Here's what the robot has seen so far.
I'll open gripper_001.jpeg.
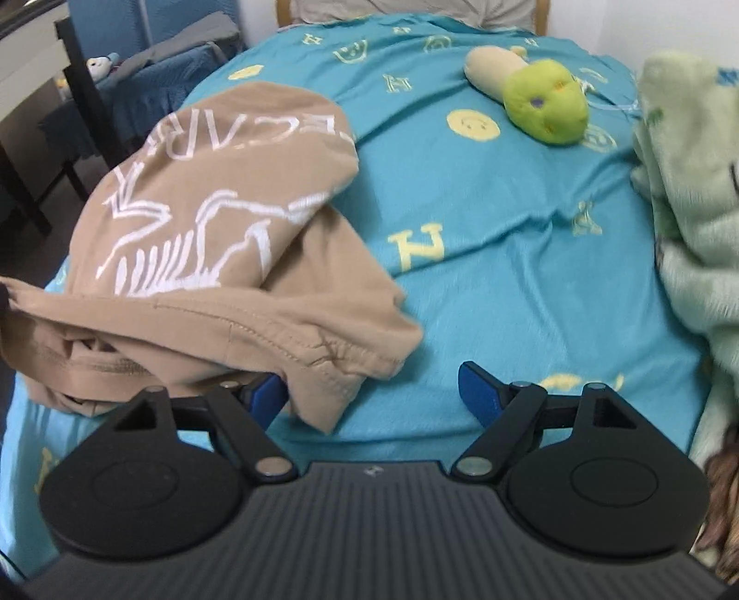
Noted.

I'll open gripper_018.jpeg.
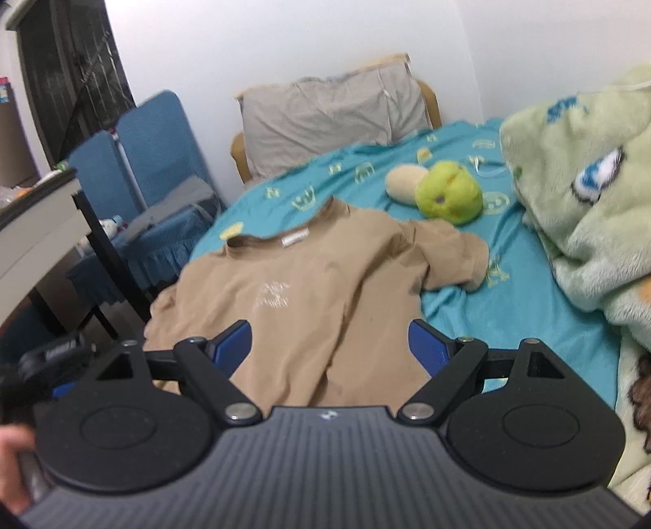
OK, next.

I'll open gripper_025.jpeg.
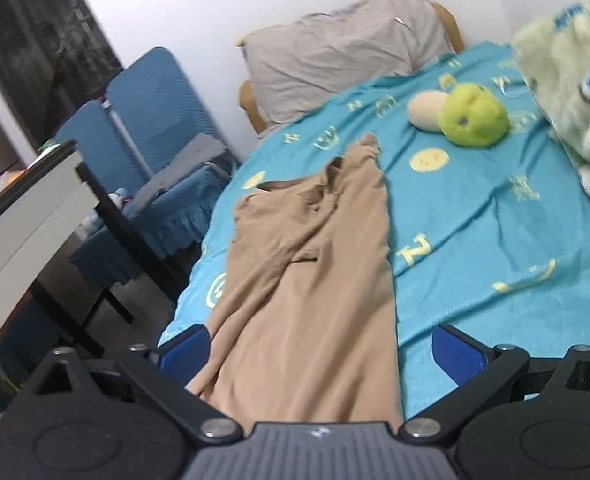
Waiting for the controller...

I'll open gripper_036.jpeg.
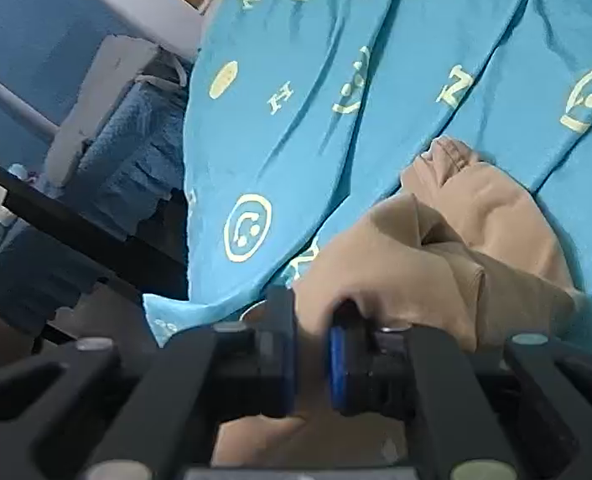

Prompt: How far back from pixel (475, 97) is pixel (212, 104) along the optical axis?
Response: The additional distance from the camera to pixel (212, 104), beyond pixel (475, 97), is 44.3cm.

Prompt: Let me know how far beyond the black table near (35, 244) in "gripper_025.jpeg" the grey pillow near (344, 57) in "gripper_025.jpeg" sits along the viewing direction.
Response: The grey pillow near (344, 57) in "gripper_025.jpeg" sits deeper in the scene than the black table near (35, 244) in "gripper_025.jpeg", by 35.6cm.

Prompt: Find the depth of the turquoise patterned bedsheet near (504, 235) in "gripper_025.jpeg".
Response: The turquoise patterned bedsheet near (504, 235) in "gripper_025.jpeg" lies at roughly 32.6cm from the camera.

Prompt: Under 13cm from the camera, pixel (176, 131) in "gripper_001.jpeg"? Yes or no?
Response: no

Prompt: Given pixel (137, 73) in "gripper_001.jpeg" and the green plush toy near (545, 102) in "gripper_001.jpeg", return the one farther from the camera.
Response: Of pixel (137, 73) in "gripper_001.jpeg" and the green plush toy near (545, 102) in "gripper_001.jpeg", the one sitting further away is pixel (137, 73) in "gripper_001.jpeg".

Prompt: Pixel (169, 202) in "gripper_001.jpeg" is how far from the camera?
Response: Measured from the camera, pixel (169, 202) in "gripper_001.jpeg" is 19.1cm away.

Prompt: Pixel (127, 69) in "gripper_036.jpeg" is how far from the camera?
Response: Pixel (127, 69) in "gripper_036.jpeg" lies at roughly 135.0cm from the camera.

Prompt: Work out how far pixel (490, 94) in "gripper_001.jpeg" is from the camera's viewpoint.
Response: Pixel (490, 94) in "gripper_001.jpeg" appears at a camera distance of 39.4cm.

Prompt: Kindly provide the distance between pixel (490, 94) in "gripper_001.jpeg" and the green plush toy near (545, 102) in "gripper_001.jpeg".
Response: The distance from pixel (490, 94) in "gripper_001.jpeg" to the green plush toy near (545, 102) in "gripper_001.jpeg" is 9.4cm.

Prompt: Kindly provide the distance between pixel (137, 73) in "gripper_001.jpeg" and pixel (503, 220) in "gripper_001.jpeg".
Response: Measured point to point, pixel (137, 73) in "gripper_001.jpeg" and pixel (503, 220) in "gripper_001.jpeg" are 101.5cm apart.

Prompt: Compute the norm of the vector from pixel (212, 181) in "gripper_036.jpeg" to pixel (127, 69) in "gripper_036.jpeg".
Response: distance from pixel (212, 181) in "gripper_036.jpeg" to pixel (127, 69) in "gripper_036.jpeg" is roughly 67.7cm

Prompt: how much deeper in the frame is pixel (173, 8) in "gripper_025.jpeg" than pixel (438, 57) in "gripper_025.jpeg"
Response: The range offset of pixel (173, 8) in "gripper_025.jpeg" beyond pixel (438, 57) in "gripper_025.jpeg" is 19.1cm.

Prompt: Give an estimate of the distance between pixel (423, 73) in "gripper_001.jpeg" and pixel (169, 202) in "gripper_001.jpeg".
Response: The actual distance between pixel (423, 73) in "gripper_001.jpeg" and pixel (169, 202) in "gripper_001.jpeg" is close to 41.3cm.

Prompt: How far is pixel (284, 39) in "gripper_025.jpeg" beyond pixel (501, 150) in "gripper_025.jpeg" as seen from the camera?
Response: The camera's distance to pixel (284, 39) in "gripper_025.jpeg" is greater than its distance to pixel (501, 150) in "gripper_025.jpeg" by 55.5cm.

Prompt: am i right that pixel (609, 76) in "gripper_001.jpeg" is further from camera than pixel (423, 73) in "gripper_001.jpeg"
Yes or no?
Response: yes

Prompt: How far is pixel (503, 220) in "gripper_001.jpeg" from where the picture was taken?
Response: Seen from the camera, pixel (503, 220) in "gripper_001.jpeg" lies at a depth of 24.8cm.

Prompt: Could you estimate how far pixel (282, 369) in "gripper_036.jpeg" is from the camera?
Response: Pixel (282, 369) in "gripper_036.jpeg" sits 9.9cm from the camera.

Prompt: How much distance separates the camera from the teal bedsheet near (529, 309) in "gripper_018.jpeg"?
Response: Looking through the camera, the teal bedsheet near (529, 309) in "gripper_018.jpeg" is about 29.6cm away.

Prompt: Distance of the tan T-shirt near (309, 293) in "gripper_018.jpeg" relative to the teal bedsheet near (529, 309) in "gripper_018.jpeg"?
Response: A straight line from the teal bedsheet near (529, 309) in "gripper_018.jpeg" to the tan T-shirt near (309, 293) in "gripper_018.jpeg" would be 27.7cm long.

